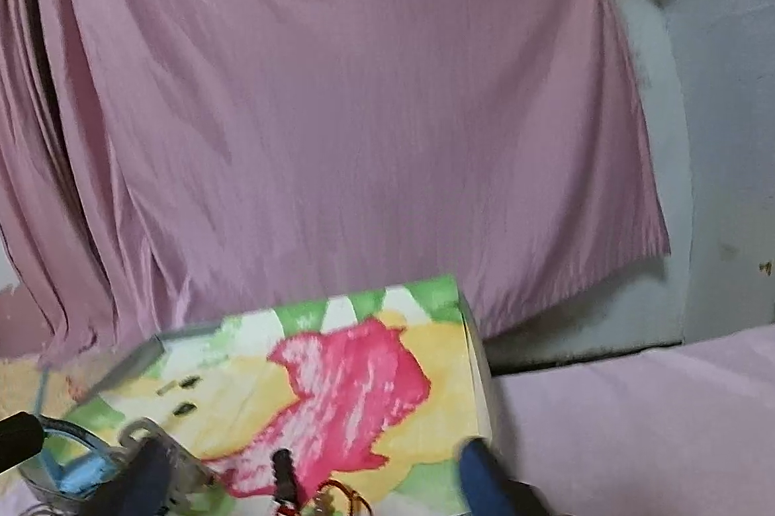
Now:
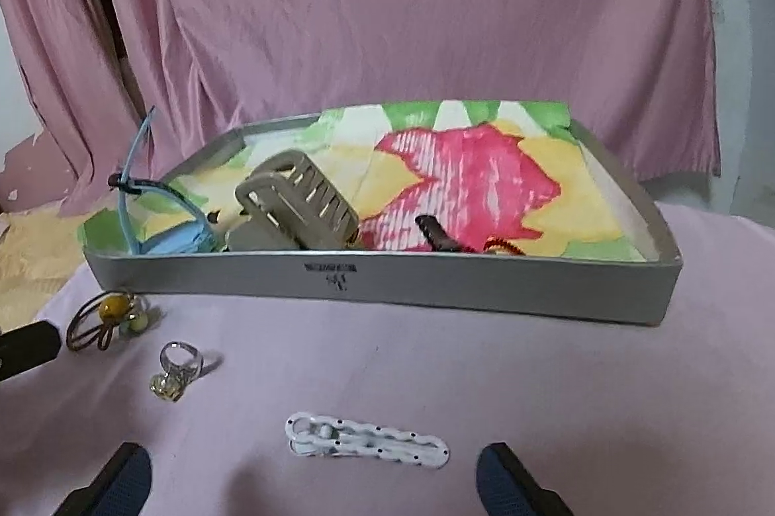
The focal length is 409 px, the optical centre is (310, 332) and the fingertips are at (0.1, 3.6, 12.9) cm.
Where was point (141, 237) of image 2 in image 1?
[61, 460]
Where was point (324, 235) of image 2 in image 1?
[187, 480]
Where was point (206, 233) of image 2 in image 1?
[107, 465]
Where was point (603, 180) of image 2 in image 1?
[476, 370]
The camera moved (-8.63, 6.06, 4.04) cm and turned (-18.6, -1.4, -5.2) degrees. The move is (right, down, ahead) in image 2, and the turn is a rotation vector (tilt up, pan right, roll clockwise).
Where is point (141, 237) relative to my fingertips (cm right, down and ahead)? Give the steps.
In image 1: (61, 460)
Lens distortion: too large to triangulate
Depth ≈ 28.8 cm
Right of the camera ≈ -13.0 cm
Down from the camera ≈ -7.3 cm
Offset = (right, down, depth) − fingertips = (-13.0, -7.3, 28.8) − (0.1, 3.6, 12.9) = (-13.1, -10.9, 15.9) cm
Between the fingers? no
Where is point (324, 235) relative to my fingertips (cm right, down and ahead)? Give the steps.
In image 1: (187, 480)
Lens distortion: too large to triangulate
Depth ≈ 19.6 cm
Right of the camera ≈ 0.7 cm
Down from the camera ≈ -4.8 cm
Offset = (right, down, depth) − fingertips = (0.7, -4.8, 19.6) − (0.1, 3.6, 12.9) = (0.6, -8.4, 6.7) cm
Between the fingers? no
